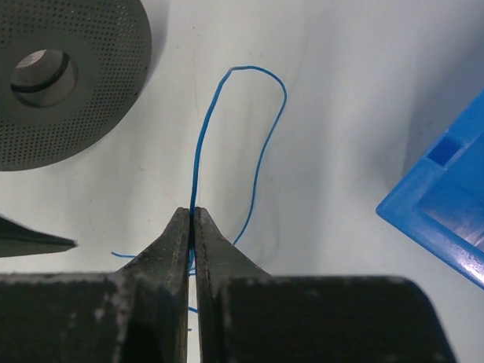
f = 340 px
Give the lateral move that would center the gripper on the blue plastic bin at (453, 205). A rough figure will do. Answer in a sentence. Laterally, the blue plastic bin at (453, 205) lies away from the gripper tips by 17 centimetres right.
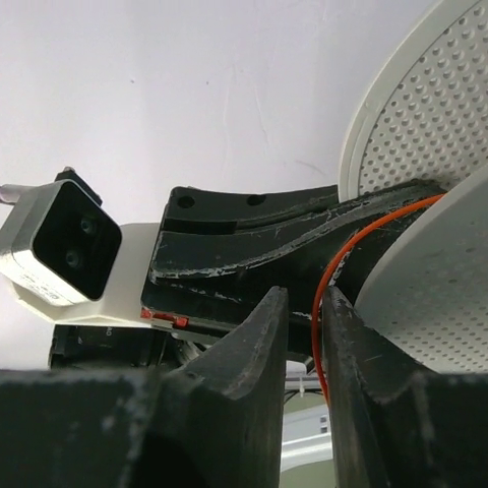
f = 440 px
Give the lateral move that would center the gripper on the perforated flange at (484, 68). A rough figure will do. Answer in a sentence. Laterally, the perforated flange at (484, 68) lies away from the gripper tips by 5 centimetres right.
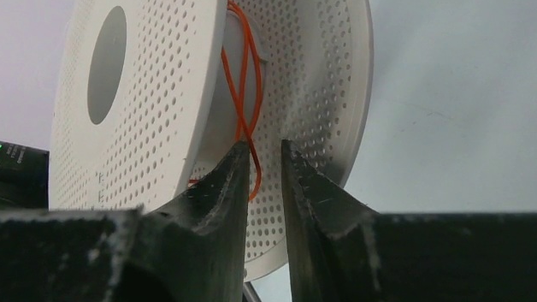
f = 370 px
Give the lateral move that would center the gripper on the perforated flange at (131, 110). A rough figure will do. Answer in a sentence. Laterally, the perforated flange at (131, 110) lies away from the gripper tips by 5 centimetres left.
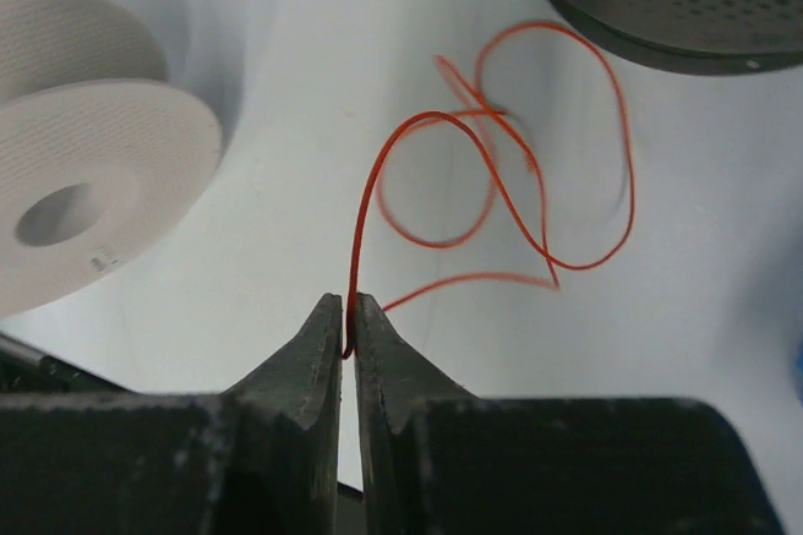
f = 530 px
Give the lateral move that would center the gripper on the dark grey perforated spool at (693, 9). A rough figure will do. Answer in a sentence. Laterally, the dark grey perforated spool at (693, 9) lies away from the gripper tips by 12 centimetres right.
